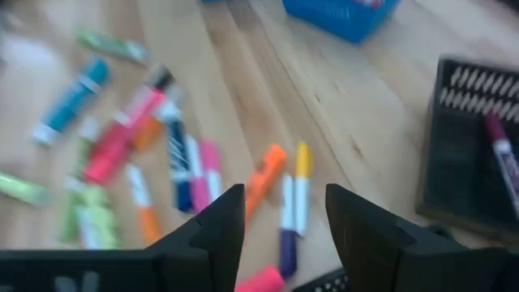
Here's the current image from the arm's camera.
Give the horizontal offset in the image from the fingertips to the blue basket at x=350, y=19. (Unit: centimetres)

For the blue basket at x=350, y=19: 9.7 cm right.

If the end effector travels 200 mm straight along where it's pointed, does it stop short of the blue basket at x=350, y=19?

Yes

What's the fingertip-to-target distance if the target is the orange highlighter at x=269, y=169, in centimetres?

It measures 13.4 cm.

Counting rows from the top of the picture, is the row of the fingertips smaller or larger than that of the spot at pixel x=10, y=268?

The row number is smaller for the fingertips.

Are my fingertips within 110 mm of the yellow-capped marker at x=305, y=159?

No

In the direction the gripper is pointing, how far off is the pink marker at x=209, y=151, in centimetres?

14.9 cm ahead.

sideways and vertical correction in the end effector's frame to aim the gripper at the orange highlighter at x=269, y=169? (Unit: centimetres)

In the gripper's own frame, pointing the fingers straight at the orange highlighter at x=269, y=169 calls for a shift of 0.3 cm left and 4.9 cm down.

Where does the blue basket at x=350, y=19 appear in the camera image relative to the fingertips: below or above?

The blue basket at x=350, y=19 appears above the fingertips in the camera image.

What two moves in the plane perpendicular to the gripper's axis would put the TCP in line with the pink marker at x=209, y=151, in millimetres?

Aligning the claw with the pink marker at x=209, y=151 in the tool frame takes 62 mm left and 40 mm down.

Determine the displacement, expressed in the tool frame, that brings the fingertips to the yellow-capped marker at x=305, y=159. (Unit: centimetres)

It's 3.2 cm right, 4.4 cm down and 13.7 cm forward in the gripper's frame.

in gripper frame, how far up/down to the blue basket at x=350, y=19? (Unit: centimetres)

The up/down move of the end effector in its own frame that lines it up with the blue basket at x=350, y=19 is 8.9 cm up.

